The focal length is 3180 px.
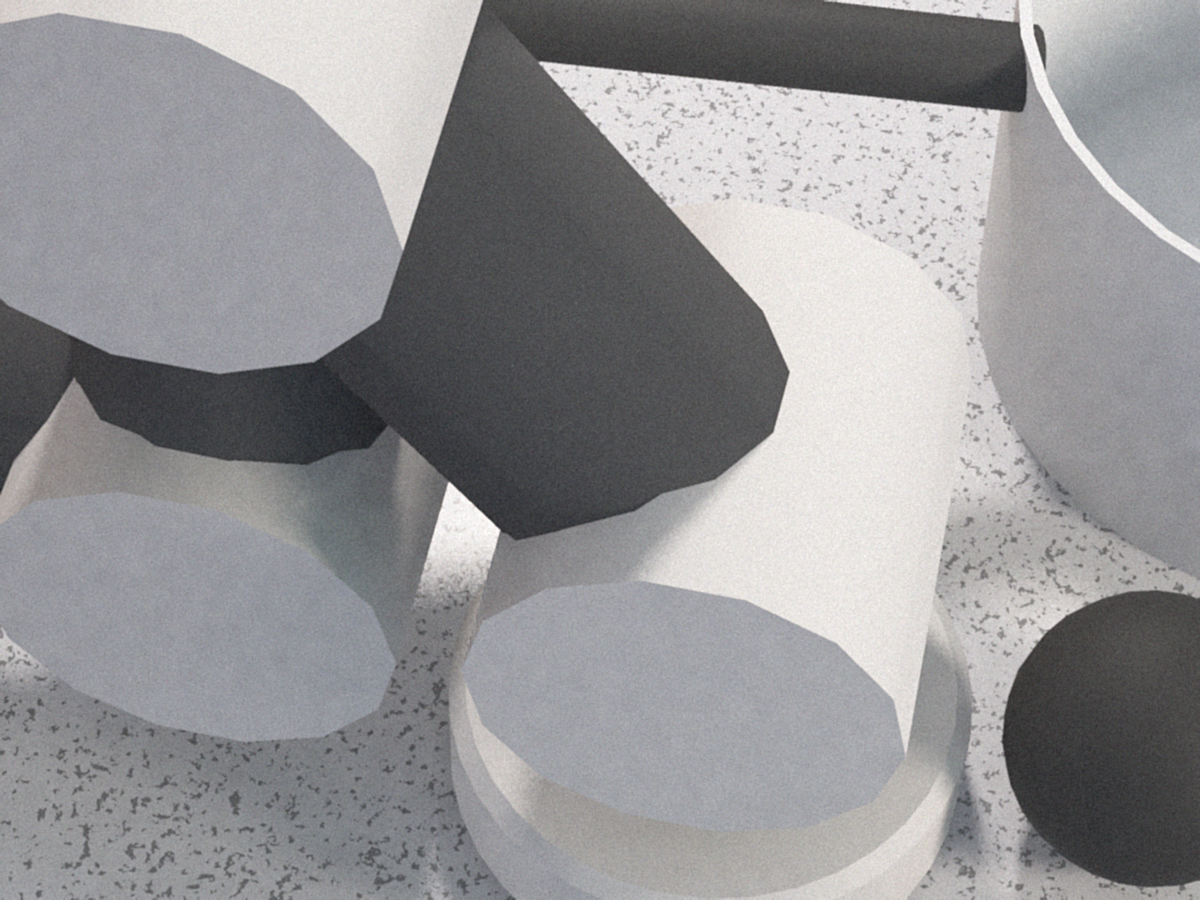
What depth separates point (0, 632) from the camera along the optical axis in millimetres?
796

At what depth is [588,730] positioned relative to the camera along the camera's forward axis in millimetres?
681

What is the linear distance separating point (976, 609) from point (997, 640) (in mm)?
10

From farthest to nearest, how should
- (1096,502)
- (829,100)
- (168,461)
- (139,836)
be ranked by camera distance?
(829,100) > (1096,502) > (139,836) > (168,461)

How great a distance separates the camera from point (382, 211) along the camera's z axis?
55.6 centimetres

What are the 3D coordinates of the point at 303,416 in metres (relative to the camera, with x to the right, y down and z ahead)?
(-0.061, -0.007, 0.658)

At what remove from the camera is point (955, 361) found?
70.1 cm

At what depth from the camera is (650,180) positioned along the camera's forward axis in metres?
0.889

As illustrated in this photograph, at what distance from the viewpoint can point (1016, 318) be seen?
2.677 feet

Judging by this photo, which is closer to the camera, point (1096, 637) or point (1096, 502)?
point (1096, 637)

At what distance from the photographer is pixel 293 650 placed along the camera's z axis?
2.285ft

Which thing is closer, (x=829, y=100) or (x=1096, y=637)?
(x=1096, y=637)

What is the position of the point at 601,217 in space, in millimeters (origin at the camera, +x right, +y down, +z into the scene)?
(0, -45, 620)

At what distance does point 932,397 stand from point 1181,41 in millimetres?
256

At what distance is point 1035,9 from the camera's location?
0.818m

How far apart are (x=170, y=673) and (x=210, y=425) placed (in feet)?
0.272

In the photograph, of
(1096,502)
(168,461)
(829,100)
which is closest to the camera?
(168,461)

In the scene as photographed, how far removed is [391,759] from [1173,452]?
0.206 meters

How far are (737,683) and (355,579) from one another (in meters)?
0.085

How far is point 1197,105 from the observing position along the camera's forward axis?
0.905m

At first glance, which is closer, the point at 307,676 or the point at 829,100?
the point at 307,676

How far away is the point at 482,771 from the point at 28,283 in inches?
7.63

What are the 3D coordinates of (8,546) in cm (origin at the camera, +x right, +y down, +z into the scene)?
(-12.8, 2.1, 68.6)
